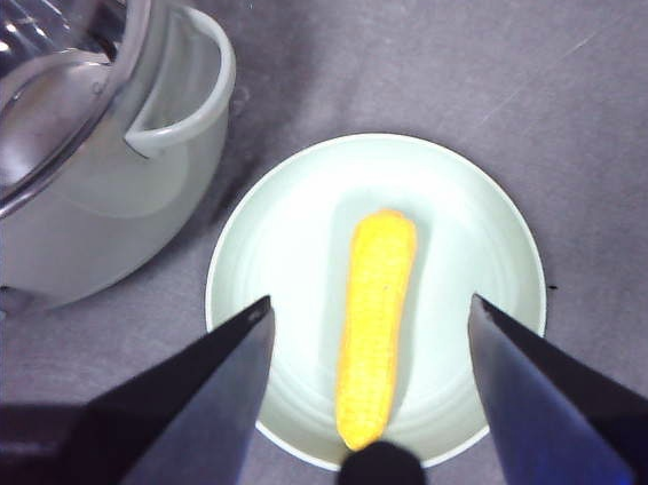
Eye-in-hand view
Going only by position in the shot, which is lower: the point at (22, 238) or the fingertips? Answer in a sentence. In the shot, the fingertips appear lower than the point at (22, 238).
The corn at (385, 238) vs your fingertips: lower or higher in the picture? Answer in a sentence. The corn at (385, 238) is higher in the picture.
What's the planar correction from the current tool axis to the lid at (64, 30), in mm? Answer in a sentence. The in-plane displacement from the gripper axis to the lid at (64, 30) amounts to 199 millimetres left and 59 millimetres up.
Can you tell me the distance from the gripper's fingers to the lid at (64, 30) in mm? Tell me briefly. My estimate: 323 millimetres.
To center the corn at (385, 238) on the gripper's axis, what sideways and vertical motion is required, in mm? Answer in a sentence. To center the corn at (385, 238) on the tool axis, the gripper moves 6 millimetres right and 50 millimetres down.
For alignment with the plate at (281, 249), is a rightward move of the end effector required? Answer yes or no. No
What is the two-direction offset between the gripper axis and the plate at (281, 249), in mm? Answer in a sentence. The gripper should go 59 millimetres left and 71 millimetres down.
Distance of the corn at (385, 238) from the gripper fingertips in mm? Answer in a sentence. The gap is 172 millimetres.
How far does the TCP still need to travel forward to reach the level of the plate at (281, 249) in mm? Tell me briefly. Something like 192 millimetres.
